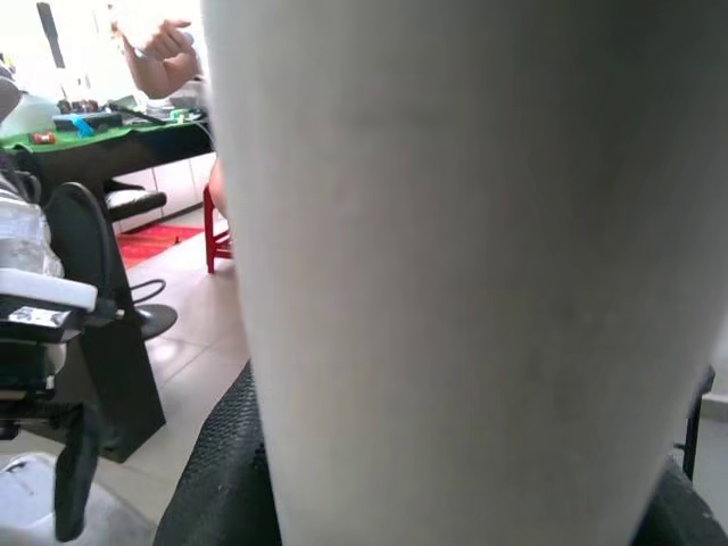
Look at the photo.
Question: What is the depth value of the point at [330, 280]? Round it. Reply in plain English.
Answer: Close to 2 in.

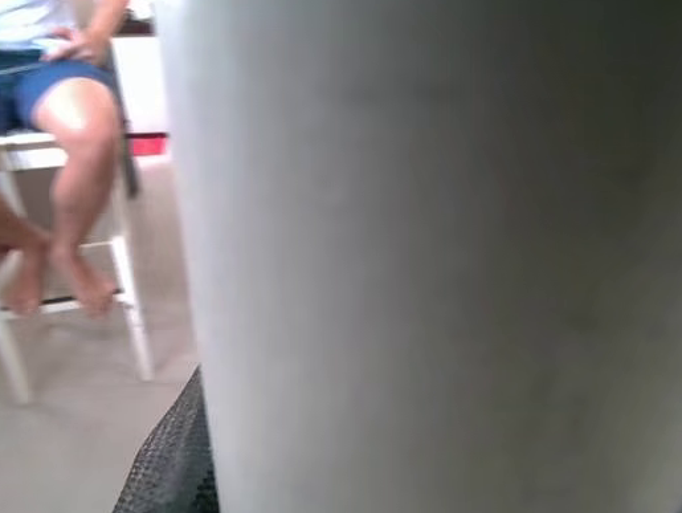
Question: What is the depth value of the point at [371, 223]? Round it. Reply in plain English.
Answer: Close to 2 in.

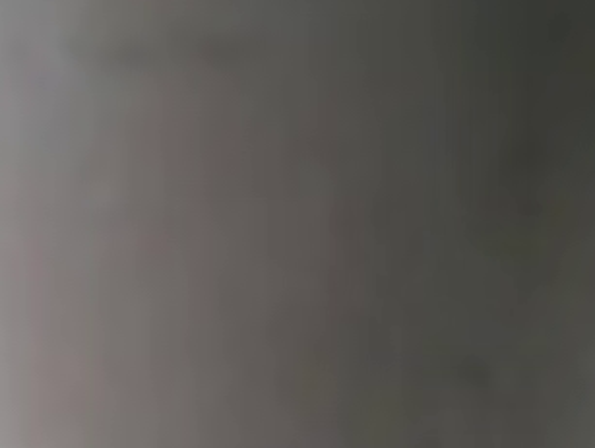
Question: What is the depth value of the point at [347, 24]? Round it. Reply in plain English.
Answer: Close to 2 in.

